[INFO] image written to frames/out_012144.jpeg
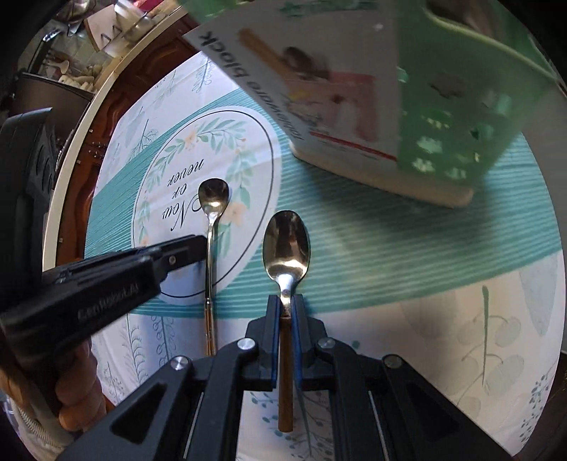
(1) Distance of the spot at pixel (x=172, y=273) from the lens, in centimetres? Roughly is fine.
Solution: Roughly 17 centimetres.
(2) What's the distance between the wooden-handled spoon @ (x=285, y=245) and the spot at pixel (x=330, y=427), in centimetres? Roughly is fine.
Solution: Roughly 12 centimetres.
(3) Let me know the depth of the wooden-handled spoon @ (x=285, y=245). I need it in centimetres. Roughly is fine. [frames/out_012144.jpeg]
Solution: Roughly 13 centimetres.
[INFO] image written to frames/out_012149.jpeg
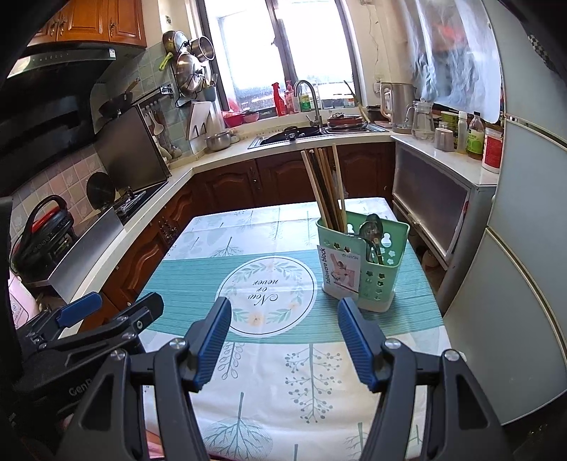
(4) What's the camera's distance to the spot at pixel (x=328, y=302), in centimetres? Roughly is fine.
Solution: Roughly 35 centimetres.
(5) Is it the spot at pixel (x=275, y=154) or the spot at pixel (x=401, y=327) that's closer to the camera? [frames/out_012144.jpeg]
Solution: The spot at pixel (x=401, y=327).
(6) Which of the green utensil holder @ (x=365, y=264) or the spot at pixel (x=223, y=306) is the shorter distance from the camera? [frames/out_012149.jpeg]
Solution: The spot at pixel (x=223, y=306).
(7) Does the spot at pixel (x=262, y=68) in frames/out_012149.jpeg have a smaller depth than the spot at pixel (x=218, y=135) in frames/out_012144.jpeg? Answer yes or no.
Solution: No.
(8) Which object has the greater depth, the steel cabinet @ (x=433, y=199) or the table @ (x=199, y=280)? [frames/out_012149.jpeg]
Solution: The steel cabinet.
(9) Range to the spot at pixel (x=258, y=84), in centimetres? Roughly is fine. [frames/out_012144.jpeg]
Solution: Roughly 7 centimetres.
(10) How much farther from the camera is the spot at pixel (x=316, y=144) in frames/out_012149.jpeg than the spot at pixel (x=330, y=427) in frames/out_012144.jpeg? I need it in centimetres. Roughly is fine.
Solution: 87 centimetres.
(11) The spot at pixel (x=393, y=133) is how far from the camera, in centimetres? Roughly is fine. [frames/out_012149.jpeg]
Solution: Roughly 95 centimetres.
